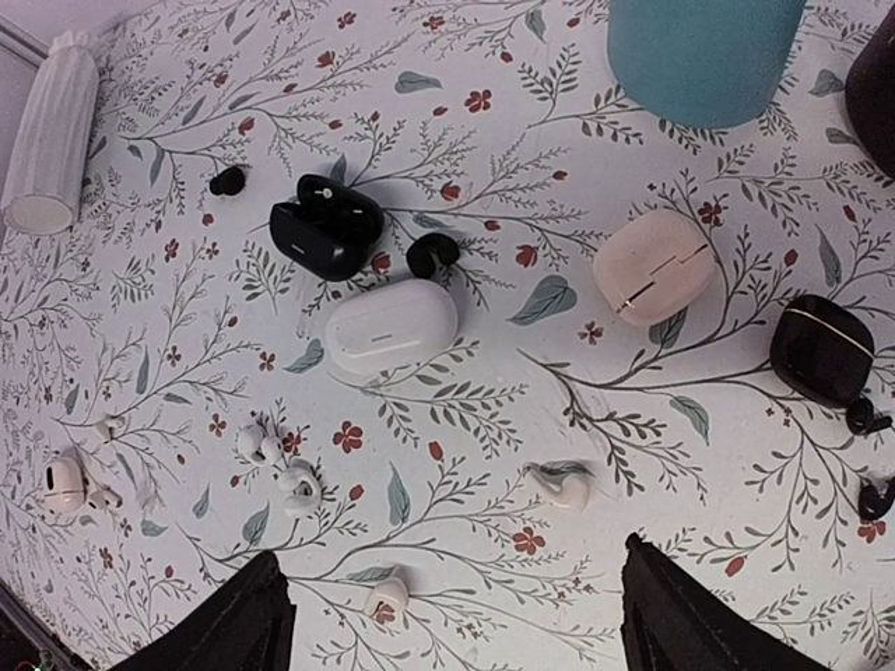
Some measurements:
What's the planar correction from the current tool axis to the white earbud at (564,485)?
51 mm right, 62 mm down
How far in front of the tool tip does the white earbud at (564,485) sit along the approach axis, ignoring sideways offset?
92 mm
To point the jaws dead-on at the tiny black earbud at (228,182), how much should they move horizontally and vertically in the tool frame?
147 mm left, 57 mm up
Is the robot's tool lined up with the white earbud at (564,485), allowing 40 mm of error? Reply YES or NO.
NO
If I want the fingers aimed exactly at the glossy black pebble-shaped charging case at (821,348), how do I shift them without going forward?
164 mm right, 10 mm up
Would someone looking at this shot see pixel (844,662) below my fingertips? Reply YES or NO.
YES
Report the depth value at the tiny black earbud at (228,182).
284 mm
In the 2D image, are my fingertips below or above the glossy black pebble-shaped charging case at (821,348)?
below
